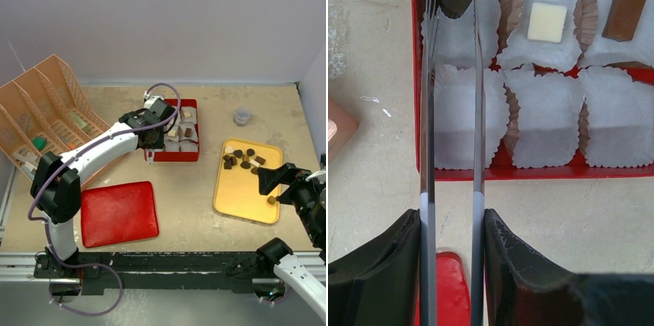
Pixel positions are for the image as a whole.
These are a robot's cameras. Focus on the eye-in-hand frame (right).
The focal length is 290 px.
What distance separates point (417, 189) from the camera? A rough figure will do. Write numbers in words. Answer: two hundred sixty-seven millimetres
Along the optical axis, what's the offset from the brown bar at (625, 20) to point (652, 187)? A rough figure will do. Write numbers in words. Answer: forty-three millimetres
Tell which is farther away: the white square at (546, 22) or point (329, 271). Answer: the white square at (546, 22)
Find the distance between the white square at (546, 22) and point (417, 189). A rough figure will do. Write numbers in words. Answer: one hundred seventy-eight millimetres
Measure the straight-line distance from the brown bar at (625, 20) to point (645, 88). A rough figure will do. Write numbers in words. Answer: fifty-six millimetres
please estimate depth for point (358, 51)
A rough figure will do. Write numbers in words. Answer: two hundred forty-two millimetres
